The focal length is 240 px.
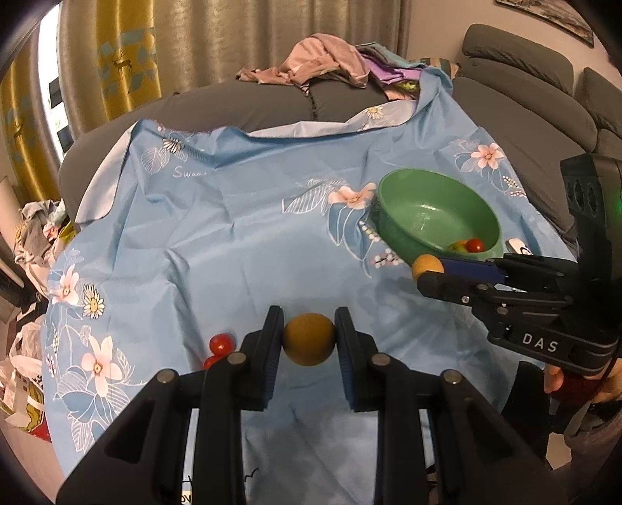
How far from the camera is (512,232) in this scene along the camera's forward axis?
39.8cm

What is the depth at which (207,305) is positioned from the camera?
28.2 cm

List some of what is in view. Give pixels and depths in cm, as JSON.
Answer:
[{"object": "grey sofa", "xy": [272, 97], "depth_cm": 54.3}, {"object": "bowl", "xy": [439, 210], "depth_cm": 39.6}, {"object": "blue flowered cloth", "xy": [233, 233], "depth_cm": 34.8}, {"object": "round brown fruit", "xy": [308, 339], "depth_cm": 10.1}]

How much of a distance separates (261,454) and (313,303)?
0.611 ft

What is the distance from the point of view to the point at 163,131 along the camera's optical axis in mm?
415

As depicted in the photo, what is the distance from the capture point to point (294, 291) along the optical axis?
0.987 feet

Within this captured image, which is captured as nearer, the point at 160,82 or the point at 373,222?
the point at 373,222

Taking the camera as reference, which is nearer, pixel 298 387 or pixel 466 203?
pixel 298 387

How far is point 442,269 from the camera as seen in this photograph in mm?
156

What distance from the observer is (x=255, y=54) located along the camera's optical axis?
721 millimetres

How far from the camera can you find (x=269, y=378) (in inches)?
2.95

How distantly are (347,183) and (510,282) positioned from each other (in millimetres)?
374

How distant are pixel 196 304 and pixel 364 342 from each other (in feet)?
0.852

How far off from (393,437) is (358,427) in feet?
0.568

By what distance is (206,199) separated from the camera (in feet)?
1.288

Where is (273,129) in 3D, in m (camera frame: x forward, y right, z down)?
(0.555, -0.100, -0.324)

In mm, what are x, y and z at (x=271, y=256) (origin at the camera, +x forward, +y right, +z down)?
(340, -58, 4)

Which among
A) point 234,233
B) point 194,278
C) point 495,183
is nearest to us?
point 194,278
